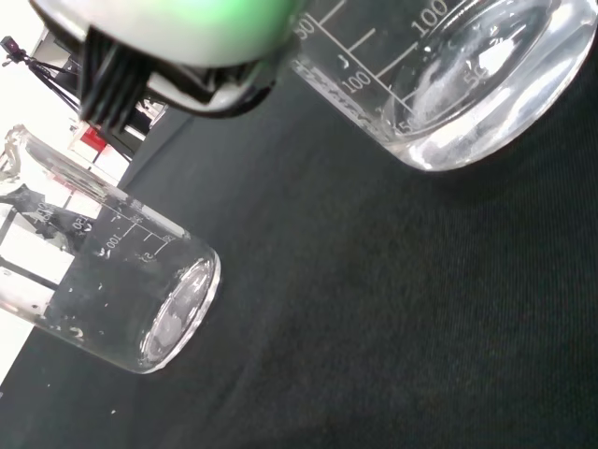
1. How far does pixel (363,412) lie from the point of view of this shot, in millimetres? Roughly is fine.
125 millimetres
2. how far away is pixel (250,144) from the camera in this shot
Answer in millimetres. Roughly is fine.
324 millimetres
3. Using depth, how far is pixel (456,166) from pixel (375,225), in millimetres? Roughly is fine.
31 millimetres
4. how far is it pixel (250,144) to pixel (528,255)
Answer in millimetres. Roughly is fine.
230 millimetres
